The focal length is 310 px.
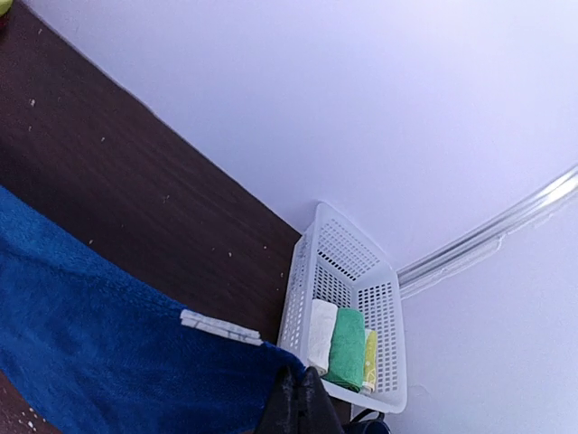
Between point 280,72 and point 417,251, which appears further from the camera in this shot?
point 417,251

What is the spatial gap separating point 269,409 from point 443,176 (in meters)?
0.565

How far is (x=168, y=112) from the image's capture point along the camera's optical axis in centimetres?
52.2

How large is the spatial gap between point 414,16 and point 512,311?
53.1 cm

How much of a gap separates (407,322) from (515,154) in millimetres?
422

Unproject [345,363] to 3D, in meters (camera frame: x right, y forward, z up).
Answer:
(0.083, 0.444, -0.236)

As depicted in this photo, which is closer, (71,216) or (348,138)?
(71,216)

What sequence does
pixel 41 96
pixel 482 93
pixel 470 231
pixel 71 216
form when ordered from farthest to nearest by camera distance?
1. pixel 470 231
2. pixel 482 93
3. pixel 41 96
4. pixel 71 216

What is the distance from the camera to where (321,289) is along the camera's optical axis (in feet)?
1.990

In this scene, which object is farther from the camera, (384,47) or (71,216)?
(384,47)

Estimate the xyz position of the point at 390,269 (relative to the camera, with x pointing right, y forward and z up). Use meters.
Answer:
(0.220, 0.663, -0.124)

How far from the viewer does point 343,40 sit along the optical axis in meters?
0.415

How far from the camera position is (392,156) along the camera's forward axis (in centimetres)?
52.7

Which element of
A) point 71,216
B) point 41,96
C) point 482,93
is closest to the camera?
point 71,216

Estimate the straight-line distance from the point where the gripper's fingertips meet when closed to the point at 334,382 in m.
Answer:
0.391

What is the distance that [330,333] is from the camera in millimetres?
471

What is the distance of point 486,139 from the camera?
47.3 centimetres

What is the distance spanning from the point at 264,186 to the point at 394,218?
10.69 inches

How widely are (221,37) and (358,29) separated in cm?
21.8

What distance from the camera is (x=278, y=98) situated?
48.7cm

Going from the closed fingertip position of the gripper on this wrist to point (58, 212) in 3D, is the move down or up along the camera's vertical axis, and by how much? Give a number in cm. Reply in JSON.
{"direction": "up", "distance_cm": 5.7}

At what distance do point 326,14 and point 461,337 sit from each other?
612 mm

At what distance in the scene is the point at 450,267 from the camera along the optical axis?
0.621m

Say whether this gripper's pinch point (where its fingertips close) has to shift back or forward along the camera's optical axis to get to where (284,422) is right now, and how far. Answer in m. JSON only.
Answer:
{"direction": "back", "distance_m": 0.031}

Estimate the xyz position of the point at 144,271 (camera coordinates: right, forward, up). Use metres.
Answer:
(-0.196, 0.366, -0.074)

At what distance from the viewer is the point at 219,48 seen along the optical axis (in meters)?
0.443

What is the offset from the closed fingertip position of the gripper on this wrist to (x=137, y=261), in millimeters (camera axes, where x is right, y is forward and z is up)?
(-207, 274, -7)
